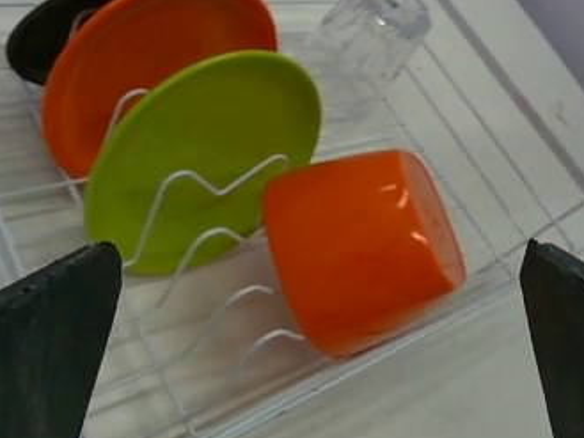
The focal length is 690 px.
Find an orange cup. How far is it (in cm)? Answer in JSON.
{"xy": [361, 233], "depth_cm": 34.9}
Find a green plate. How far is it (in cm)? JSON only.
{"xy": [238, 109], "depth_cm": 37.0}
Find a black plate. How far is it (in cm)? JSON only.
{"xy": [38, 41], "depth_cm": 38.2}
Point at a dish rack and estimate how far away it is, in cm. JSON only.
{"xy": [206, 360], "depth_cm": 39.8}
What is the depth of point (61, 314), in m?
0.122
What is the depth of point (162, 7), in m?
0.363
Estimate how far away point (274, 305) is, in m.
0.445
